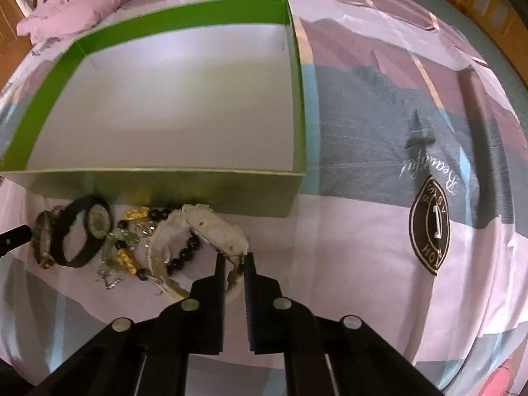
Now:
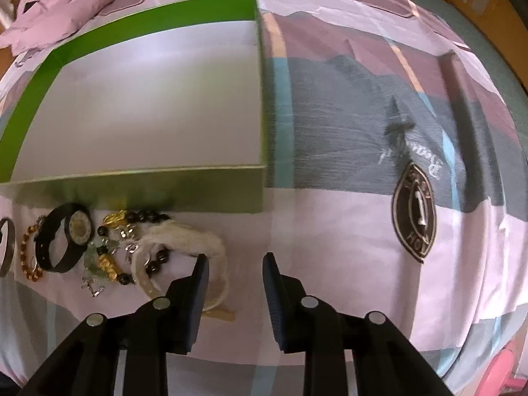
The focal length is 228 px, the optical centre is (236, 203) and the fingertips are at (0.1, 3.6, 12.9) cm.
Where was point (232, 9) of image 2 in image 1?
[263, 12]
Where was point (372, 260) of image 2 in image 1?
[390, 270]
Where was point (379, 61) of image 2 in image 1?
[403, 74]
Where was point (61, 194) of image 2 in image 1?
[79, 186]
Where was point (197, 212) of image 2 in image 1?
[223, 213]
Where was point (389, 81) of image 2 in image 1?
[413, 95]
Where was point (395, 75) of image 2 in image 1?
[418, 89]
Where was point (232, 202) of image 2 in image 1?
[261, 206]
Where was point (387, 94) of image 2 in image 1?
[410, 108]
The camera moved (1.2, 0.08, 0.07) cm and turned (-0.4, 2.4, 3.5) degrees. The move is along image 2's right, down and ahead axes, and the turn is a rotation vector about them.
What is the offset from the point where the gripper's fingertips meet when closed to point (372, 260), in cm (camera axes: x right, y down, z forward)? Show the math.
Same point in image 1: (390, 270)
Lens distortion: too large to triangulate
Depth ≈ 14.1 cm
Right of the camera ≈ 10.0 cm
Down from the camera ≈ 4.2 cm
From the fingertips = (right, down, depth) - fingertips = (10.0, 4.2, 14.1) - (0.1, 3.6, 12.9) = (9.9, 0.6, 1.2) cm
Would the fingertips close on that exact spot? no
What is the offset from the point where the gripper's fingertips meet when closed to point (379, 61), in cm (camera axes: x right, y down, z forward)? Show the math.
Same point in image 1: (403, 74)
Lens distortion: too large to triangulate
Depth ≈ 18.2 cm
Right of the camera ≈ 16.2 cm
Down from the camera ≈ -16.0 cm
From the fingertips = (right, down, depth) - fingertips = (16.2, -16.0, 18.2) - (0.1, 3.6, 12.9) = (16.1, -19.6, 5.3) cm
Would the fingertips close on that exact spot? no
